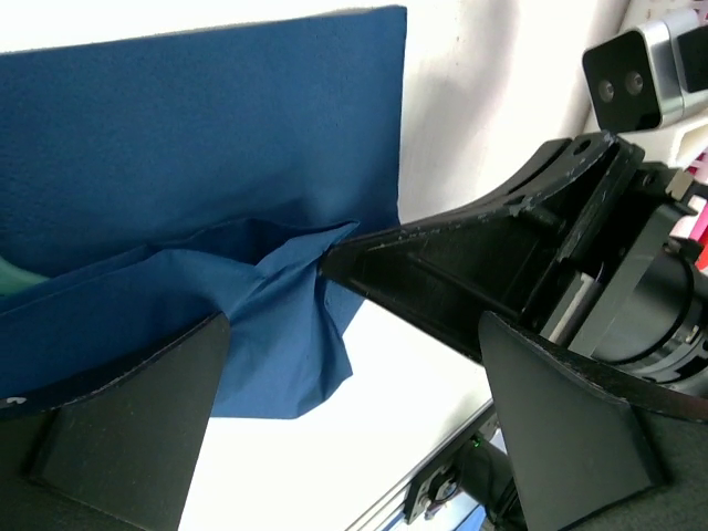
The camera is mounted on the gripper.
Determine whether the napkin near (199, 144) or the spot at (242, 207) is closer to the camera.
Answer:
the napkin near (199, 144)
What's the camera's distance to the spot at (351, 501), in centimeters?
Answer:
34.6 centimeters
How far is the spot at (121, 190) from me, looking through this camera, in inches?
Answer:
4.8 inches
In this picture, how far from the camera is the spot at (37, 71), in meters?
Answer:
0.099 meters
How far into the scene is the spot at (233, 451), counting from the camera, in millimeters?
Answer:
209 millimeters
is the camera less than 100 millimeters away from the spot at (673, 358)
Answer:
no
